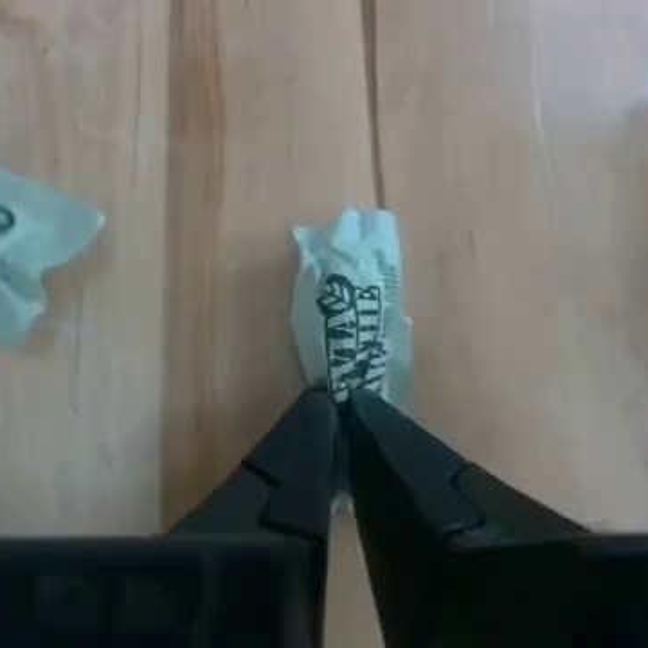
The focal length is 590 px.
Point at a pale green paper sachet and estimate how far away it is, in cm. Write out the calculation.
Location: (348, 321)
Edges: (351, 209), (351, 389)
Size in the image = 389 - 209 = 180 px
True size ~ 3.6 cm
Depth = focal length * true size / size in the image = 590 * 3.6 / 180 = 11.8 cm
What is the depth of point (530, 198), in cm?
13.0
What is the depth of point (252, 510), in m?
0.064
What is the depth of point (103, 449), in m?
0.104
